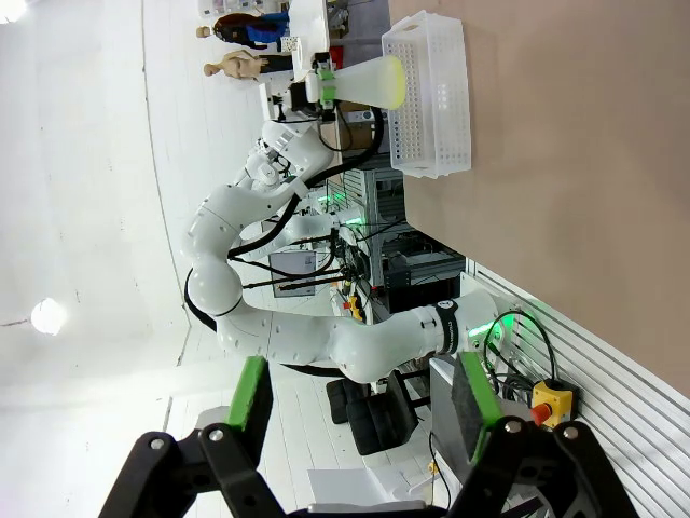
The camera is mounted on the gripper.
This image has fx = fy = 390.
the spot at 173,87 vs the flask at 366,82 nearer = flask at 366,82
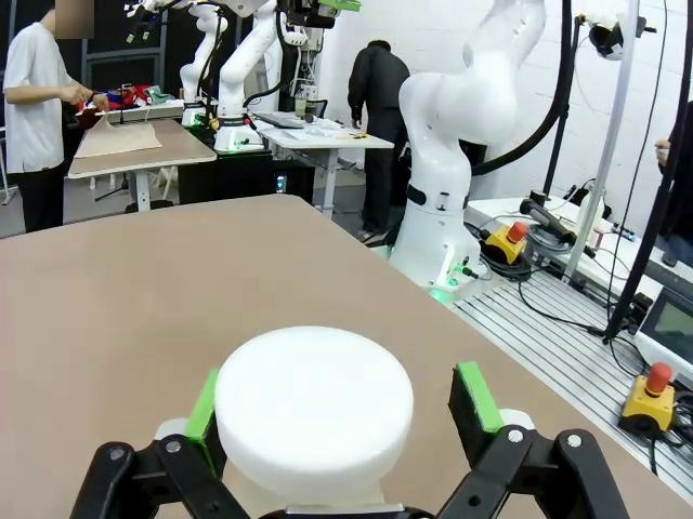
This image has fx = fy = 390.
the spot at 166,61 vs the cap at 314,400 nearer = cap at 314,400
